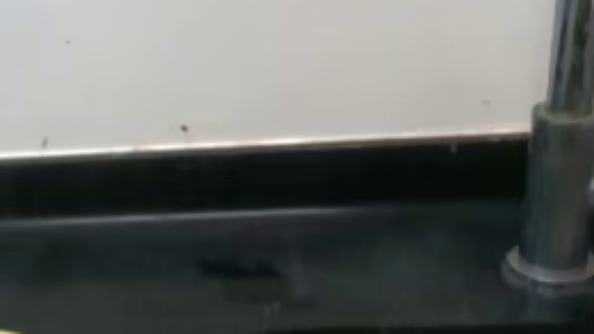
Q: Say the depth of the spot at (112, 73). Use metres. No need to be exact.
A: 0.50 metres.
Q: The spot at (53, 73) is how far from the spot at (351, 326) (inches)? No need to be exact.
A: 11 inches.
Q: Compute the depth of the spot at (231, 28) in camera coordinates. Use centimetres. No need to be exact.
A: 49 centimetres.
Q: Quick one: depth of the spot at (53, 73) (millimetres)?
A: 497 millimetres.
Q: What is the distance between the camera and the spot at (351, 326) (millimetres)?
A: 379 millimetres.
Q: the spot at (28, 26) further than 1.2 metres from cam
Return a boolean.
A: False
